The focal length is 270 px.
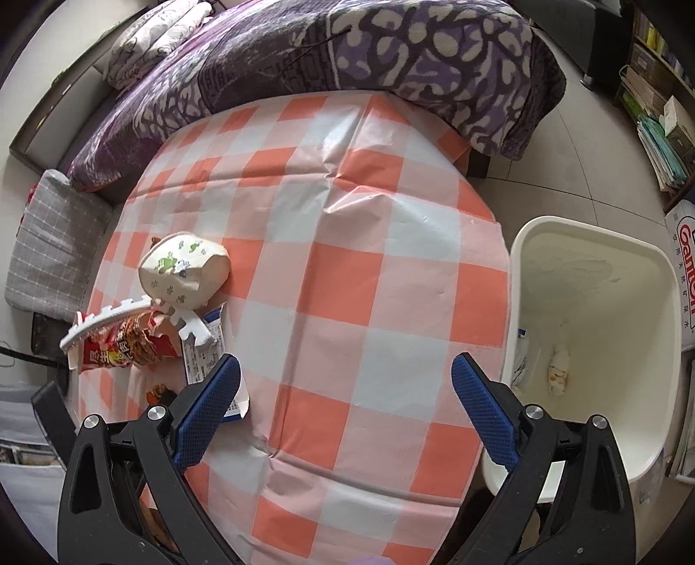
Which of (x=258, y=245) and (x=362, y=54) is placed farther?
(x=362, y=54)

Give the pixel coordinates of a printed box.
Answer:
(688, 270)

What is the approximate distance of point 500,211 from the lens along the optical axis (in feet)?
1.446

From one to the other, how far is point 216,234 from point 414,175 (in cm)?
20.6

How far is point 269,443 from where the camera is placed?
17.8 cm

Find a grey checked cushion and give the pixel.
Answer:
(47,247)

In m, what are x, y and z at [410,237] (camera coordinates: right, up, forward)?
(0.047, 0.036, 0.197)

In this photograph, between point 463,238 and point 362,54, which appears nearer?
point 463,238

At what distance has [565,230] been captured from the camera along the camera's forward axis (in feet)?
0.534

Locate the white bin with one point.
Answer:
(608,278)

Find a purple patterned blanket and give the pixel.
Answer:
(347, 57)

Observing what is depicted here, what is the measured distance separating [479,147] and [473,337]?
26.3 centimetres

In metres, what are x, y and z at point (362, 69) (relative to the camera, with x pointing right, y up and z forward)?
(0.019, 0.285, 0.271)

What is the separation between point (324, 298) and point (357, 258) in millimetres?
39

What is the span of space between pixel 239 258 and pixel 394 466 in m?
0.216

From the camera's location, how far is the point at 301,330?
0.196 meters

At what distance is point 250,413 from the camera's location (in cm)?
18.8

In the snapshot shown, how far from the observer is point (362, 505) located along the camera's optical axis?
14.5cm

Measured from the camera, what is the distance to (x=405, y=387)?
0.166 metres

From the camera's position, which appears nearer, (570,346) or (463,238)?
(463,238)

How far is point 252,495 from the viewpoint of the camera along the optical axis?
16.6 cm
